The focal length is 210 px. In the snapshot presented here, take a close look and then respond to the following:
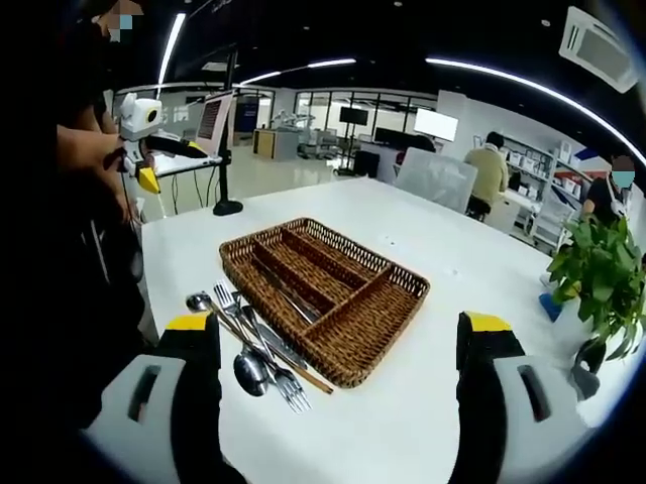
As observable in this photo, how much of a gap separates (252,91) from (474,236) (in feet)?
22.116

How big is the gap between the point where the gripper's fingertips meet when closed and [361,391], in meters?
0.183

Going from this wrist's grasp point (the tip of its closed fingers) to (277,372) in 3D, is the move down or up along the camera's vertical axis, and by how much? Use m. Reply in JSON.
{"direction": "down", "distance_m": 0.137}

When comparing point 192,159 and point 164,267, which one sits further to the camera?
point 192,159

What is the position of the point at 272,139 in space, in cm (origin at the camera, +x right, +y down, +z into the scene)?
(-152.7, -206.9, 472.8)

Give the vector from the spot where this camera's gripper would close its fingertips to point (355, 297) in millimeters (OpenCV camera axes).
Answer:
(22, 61, 197)

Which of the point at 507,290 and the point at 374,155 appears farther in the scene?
the point at 374,155

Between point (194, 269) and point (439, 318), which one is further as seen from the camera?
point (194, 269)

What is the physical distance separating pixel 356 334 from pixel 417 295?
0.512 feet

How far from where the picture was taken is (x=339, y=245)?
49.4 cm

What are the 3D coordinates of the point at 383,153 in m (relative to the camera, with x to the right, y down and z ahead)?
(1.073, -1.598, 4.524)

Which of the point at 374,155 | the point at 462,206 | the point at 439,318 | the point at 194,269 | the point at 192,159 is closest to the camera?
the point at 439,318

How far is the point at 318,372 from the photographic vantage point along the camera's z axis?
9.21 inches

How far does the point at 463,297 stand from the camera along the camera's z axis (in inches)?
15.37

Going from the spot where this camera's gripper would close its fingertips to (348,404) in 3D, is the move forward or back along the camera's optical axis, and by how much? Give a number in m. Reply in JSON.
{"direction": "forward", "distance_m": 0.066}

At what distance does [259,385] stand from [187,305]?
19.3cm

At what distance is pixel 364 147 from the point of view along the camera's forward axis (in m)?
4.755

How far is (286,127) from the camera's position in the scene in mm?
5245

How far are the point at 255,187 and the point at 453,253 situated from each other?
329.3cm

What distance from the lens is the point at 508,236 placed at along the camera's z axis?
758 millimetres

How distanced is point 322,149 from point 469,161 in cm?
440.6

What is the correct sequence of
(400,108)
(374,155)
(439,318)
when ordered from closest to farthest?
(439,318) < (374,155) < (400,108)

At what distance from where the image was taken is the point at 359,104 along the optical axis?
219.37 inches

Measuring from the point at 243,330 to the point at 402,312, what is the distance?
0.268 m

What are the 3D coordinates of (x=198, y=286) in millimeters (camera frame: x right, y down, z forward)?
(-259, 118, 331)

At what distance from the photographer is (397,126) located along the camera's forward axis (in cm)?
537.0

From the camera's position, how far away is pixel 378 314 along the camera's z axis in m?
0.336
